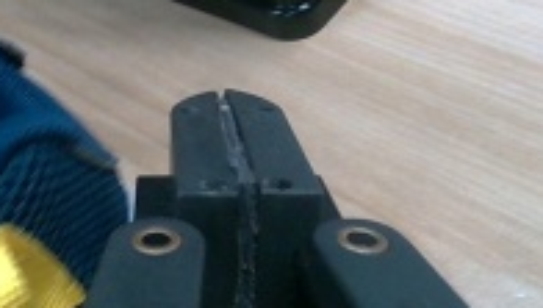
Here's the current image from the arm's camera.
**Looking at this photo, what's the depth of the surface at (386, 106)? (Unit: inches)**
~8.0 in

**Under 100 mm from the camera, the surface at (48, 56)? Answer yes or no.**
no

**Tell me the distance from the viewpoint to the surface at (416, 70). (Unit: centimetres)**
~21.0 cm

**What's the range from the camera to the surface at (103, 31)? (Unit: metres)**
~0.250 m

